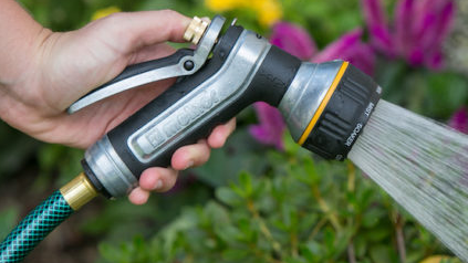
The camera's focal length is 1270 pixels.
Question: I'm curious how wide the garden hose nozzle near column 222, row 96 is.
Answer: 66 mm

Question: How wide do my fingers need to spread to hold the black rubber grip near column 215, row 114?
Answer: 35 mm

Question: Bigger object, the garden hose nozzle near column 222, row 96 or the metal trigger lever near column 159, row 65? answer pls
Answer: the garden hose nozzle

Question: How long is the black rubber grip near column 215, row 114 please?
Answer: 130 mm

